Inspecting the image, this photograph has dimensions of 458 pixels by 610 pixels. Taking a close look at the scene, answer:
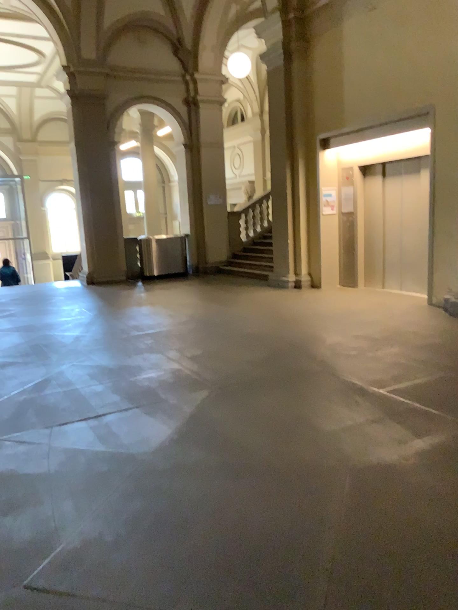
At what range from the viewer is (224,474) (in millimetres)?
2750

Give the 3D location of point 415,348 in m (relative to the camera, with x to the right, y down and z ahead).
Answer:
(1.81, 0.44, 4.97)

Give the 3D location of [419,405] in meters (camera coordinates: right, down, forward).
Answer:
(1.33, 0.72, 3.57)

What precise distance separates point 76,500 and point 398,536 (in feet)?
5.05

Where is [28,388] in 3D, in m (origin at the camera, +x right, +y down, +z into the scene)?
(-1.71, 0.73, 4.32)

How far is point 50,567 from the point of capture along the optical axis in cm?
207

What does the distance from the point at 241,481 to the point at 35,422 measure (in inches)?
67.7

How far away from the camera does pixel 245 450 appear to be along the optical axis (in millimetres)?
3020

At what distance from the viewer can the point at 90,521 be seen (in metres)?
2.37

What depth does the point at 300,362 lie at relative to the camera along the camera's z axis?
472cm

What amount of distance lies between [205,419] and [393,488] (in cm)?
140

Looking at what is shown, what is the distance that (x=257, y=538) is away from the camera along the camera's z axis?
2.18 m

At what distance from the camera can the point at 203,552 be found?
2.10 metres

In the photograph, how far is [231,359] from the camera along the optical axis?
4.91 m

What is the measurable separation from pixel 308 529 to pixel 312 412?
1354mm

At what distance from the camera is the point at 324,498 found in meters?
2.47

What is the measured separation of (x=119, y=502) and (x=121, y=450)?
23.7 inches
